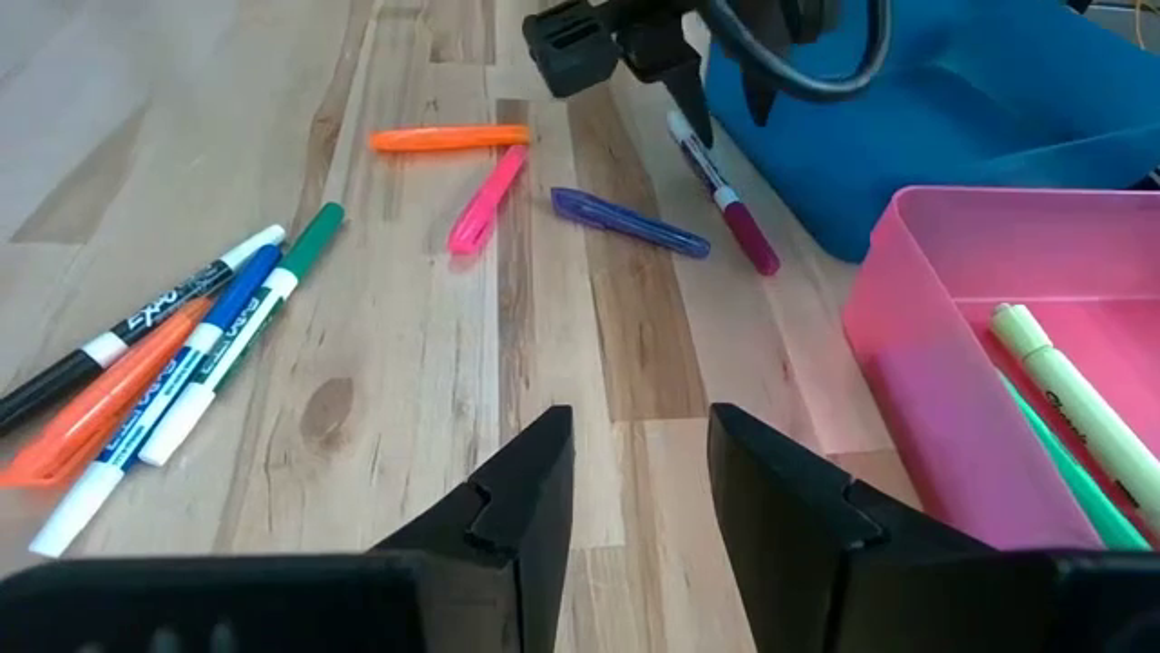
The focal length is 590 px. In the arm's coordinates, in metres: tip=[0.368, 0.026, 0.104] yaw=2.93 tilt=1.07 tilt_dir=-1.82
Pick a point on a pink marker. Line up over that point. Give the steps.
Pink marker: pixel (473, 227)
Where the gripper would land: (598, 602)
Offset right in the picture ~ -0.062 m
Offset up in the picture ~ 0.165 m
Picture right, in the arm's axes = (cos(yaw), sin(yaw)) = (cos(2.93), sin(2.93)) = (-0.978, 0.210)
Picture up, in the arm's axes = (-sin(yaw), cos(yaw)) = (-0.210, -0.978)
Move = offset right * picture right + offset up * picture up = -0.062 * (-0.978, 0.210) + 0.165 * (-0.210, -0.978) = (0.026, -0.174) m
Target = tip + move = (0.368, 0.026) + (0.026, -0.174) = (0.394, -0.148) m
Length of the move = sqrt(0.026**2 + (-0.174)**2) = 0.176 m
Lined up before moving (within 0.02 m)? 0.176 >= 0.02, so no
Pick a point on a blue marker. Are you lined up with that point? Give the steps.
Blue marker: pixel (95, 487)
Where the gripper would land: (598, 602)
Offset right in the picture ~ -0.168 m
Offset up in the picture ~ 0.027 m
Picture right, in the arm's axes = (cos(yaw), sin(yaw)) = (cos(2.93), sin(2.93)) = (-0.978, 0.210)
Picture up, in the arm's axes = (-sin(yaw), cos(yaw)) = (-0.210, -0.978)
Move = offset right * picture right + offset up * picture up = -0.168 * (-0.978, 0.210) + 0.027 * (-0.210, -0.978) = (0.159, -0.062) m
Target = tip + move = (0.368, 0.026) + (0.159, -0.062) = (0.527, -0.036) m
Length of the move = sqrt(0.159**2 + (-0.062)**2) = 0.171 m
Lined up (within 0.02 m)? 0.171 >= 0.02, so no
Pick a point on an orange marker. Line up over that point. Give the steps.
Orange marker: pixel (55, 456)
Where the gripper would land: (598, 602)
Offset right in the picture ~ -0.186 m
Offset up in the picture ~ 0.037 m
Picture right, in the arm's axes = (cos(yaw), sin(yaw)) = (cos(2.93), sin(2.93)) = (-0.978, 0.210)
Picture up, in the arm's axes = (-sin(yaw), cos(yaw)) = (-0.210, -0.978)
Move = offset right * picture right + offset up * picture up = -0.186 * (-0.978, 0.210) + 0.037 * (-0.210, -0.978) = (0.174, -0.075) m
Target = tip + move = (0.368, 0.026) + (0.174, -0.075) = (0.542, -0.049) m
Length of the move = sqrt(0.174**2 + (-0.075)**2) = 0.189 m
Lined up before moving (within 0.02 m)? 0.189 >= 0.02, so no
